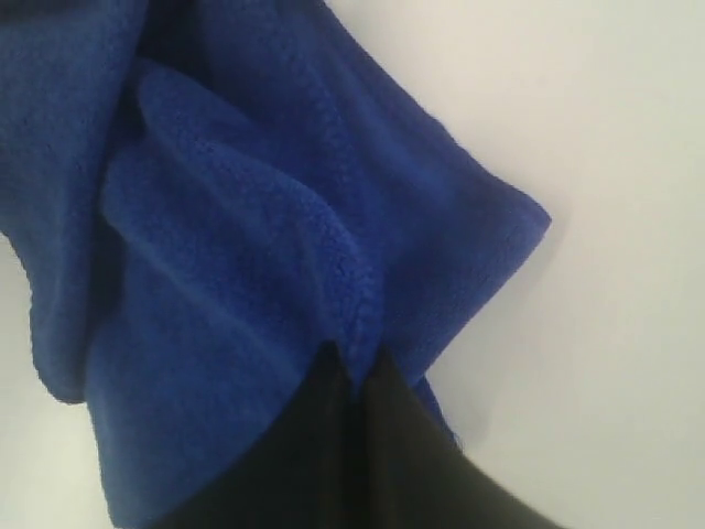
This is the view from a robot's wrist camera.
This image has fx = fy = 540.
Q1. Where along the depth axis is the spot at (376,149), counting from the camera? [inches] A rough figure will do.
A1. 8

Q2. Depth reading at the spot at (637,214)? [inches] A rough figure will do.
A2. 7

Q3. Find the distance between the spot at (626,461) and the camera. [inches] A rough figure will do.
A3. 7

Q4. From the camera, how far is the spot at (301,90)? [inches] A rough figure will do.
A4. 7

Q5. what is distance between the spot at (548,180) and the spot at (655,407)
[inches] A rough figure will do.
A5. 3

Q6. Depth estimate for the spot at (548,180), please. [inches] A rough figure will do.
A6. 8

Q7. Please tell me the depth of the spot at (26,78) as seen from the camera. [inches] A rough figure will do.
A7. 8

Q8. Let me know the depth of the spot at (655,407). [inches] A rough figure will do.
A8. 7

